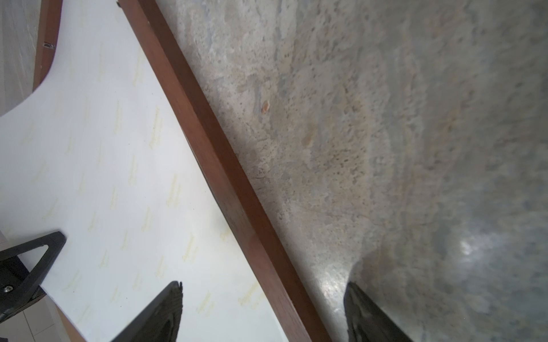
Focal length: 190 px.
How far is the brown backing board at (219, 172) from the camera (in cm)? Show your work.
Physical size: about 2.1 cm
Edges: (206, 180), (238, 163)
Size in the image = sqrt((238 - 206)^2 + (180 - 163)^2) = 36 px
Distance = focal length * physical size / size in the image = 190 * 2.1 / 36 = 11.1 cm
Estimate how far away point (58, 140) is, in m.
0.231
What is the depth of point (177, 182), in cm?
14.2
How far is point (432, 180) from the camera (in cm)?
7.5
